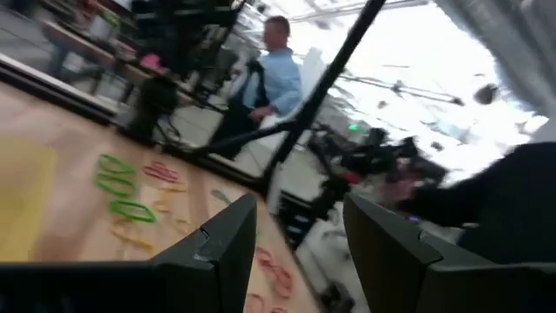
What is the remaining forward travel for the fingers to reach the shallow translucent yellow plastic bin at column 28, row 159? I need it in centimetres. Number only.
21.0
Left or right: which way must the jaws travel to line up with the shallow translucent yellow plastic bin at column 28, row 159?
left
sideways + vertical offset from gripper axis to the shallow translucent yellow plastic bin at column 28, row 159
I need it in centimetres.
30.7 to the left; 5.7 down
